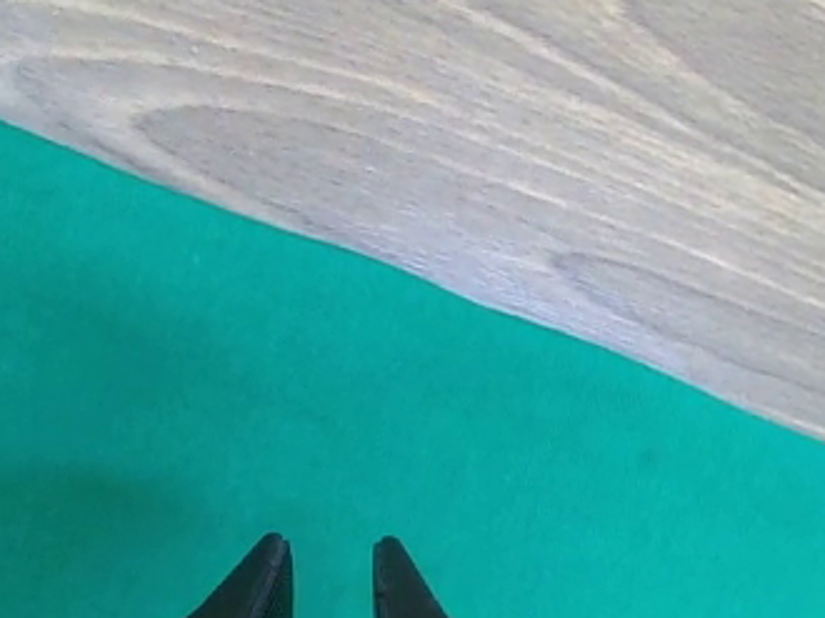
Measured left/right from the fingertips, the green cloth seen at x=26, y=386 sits 57 millimetres to the left.
